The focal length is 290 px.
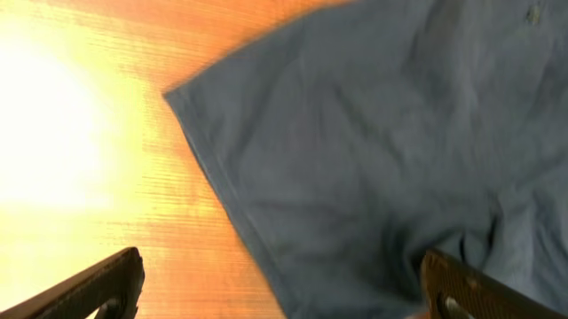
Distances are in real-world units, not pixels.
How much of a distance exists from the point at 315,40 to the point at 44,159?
21.9 centimetres

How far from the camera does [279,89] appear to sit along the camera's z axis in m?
0.24

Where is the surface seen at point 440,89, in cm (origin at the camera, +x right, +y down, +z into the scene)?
(15.3, -6.9, 28.1)

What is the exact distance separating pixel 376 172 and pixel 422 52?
12.6 centimetres

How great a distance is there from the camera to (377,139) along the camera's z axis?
0.855 ft

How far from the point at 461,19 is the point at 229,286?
1.102 ft

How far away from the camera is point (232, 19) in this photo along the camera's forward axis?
0.742 ft

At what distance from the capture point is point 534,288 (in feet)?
1.02

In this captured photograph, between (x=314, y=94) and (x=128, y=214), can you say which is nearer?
(x=128, y=214)

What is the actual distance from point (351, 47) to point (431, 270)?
0.702 ft

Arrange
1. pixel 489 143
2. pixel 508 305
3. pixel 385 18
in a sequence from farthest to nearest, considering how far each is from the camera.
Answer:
1. pixel 489 143
2. pixel 385 18
3. pixel 508 305

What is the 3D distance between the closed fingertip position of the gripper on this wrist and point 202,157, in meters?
0.14

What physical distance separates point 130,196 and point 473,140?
31.9cm

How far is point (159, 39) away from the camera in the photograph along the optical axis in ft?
0.69

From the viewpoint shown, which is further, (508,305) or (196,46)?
(196,46)

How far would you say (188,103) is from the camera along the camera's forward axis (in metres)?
0.22

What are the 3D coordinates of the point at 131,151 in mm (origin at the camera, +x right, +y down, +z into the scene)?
(-109, -6, 204)

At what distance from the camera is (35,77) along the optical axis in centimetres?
18.9

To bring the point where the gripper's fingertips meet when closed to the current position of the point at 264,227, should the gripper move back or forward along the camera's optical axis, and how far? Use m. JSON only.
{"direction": "forward", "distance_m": 0.135}

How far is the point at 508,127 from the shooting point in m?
0.31

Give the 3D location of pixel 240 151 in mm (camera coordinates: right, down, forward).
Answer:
(-35, -6, 226)

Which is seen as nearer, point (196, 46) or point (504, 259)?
point (196, 46)

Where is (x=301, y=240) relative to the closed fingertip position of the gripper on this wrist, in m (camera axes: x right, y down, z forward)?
(0.015, 0.033, 0.143)

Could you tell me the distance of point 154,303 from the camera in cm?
20.7

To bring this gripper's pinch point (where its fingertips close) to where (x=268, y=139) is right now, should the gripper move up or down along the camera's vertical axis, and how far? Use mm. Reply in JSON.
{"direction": "up", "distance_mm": 50}

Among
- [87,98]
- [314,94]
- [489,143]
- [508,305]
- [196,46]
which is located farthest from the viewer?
[489,143]

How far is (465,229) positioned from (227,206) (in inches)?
9.35
